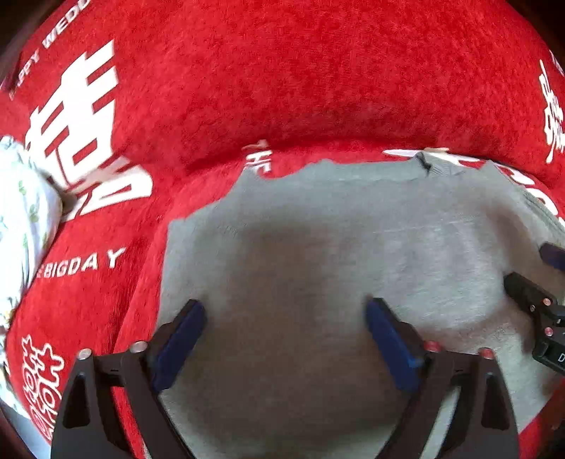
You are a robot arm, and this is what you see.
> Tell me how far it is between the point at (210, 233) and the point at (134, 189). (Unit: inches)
Somewhere around 9.5 inches.
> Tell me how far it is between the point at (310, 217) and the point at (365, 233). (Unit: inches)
Somewhere around 1.7 inches.
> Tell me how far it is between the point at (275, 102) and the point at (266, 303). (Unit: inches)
Somewhere around 6.8 inches.
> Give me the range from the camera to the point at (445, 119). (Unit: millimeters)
The point at (445, 119) sits about 165 millimeters away.
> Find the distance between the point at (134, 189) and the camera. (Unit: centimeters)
Roughly 28.3 centimeters from the viewpoint.
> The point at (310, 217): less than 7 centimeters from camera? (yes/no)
no
